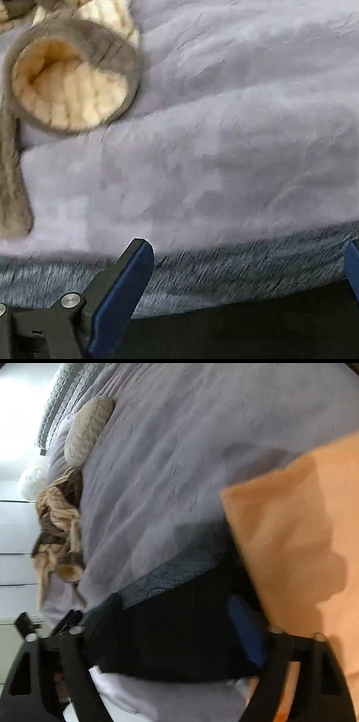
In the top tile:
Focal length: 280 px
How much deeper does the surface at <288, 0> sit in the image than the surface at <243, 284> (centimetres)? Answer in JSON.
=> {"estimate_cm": 8.3}
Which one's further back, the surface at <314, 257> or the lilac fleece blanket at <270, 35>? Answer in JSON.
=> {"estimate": "lilac fleece blanket at <270, 35>"}
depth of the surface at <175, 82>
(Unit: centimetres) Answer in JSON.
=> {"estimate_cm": 23.8}
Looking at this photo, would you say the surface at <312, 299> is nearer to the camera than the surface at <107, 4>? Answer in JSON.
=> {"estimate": true}
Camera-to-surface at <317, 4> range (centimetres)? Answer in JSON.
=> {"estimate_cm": 25.3}
